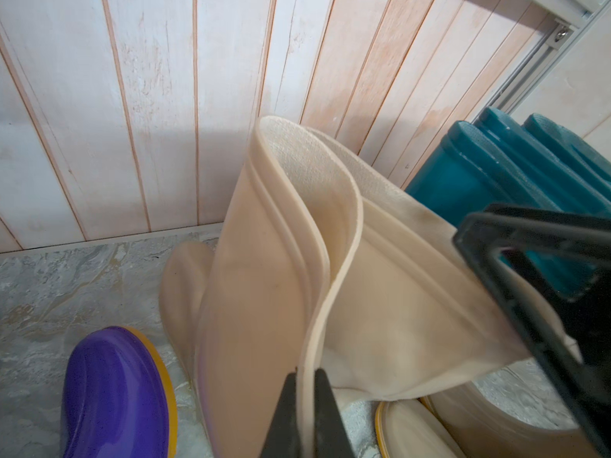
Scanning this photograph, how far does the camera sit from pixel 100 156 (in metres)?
0.29

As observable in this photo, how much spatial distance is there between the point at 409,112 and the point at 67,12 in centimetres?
43.6

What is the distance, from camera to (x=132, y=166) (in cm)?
31.4

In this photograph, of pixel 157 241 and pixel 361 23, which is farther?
pixel 157 241

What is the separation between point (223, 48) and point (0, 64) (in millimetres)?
177

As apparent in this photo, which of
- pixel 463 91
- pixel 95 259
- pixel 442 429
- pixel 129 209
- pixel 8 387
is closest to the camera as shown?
pixel 8 387

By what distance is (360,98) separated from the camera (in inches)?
15.03

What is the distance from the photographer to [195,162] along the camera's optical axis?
0.35 metres

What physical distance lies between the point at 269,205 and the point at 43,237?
1.242ft

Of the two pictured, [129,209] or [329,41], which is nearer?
[329,41]

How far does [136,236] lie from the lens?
14.45 inches

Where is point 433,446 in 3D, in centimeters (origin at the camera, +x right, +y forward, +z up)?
(13.7, 27.2, -21.8)

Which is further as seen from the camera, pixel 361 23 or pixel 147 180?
pixel 147 180

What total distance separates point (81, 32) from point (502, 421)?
0.55 m

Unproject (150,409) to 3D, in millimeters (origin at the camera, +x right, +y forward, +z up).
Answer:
(-124, 205, -135)

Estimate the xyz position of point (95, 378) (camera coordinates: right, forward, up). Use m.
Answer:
(-0.170, 0.208, -0.113)

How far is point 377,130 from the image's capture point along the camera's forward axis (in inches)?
17.55

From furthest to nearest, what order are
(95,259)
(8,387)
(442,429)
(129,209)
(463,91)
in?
(463,91), (129,209), (95,259), (442,429), (8,387)

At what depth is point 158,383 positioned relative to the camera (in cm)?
22.3

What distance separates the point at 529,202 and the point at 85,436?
0.35 metres

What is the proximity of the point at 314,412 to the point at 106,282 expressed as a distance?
347mm

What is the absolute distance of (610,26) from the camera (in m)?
0.39

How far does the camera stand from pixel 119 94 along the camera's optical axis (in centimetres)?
25.8
